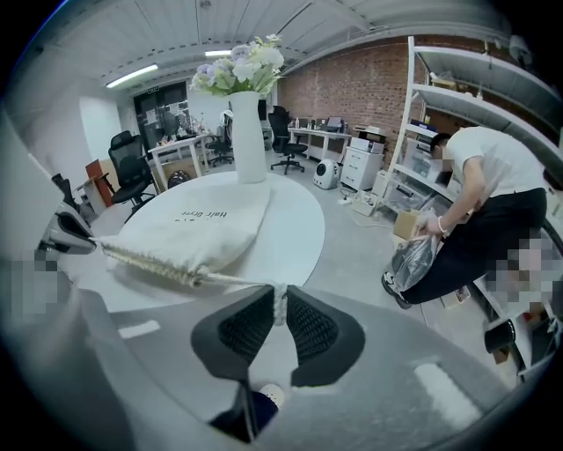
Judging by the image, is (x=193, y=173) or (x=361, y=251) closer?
(x=361, y=251)

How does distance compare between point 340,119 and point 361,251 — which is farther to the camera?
point 340,119

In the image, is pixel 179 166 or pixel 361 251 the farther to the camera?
pixel 179 166

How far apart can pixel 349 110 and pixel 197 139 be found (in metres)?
2.561

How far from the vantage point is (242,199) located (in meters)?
0.288

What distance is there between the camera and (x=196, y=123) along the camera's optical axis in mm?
2450

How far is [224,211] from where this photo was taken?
24.8 cm

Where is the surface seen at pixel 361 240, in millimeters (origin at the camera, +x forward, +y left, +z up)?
(1098, -741, -186)

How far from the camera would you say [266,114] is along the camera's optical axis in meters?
3.959

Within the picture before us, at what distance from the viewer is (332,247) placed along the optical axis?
104.4cm

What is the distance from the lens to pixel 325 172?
1.710 m

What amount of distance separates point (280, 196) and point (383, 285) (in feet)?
3.263

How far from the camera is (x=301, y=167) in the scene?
8.065ft

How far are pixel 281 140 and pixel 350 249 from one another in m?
1.933

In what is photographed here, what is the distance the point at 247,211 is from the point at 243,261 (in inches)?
4.10

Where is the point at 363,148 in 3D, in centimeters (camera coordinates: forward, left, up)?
(149.3, -111.6, 96.7)

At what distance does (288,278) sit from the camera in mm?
152
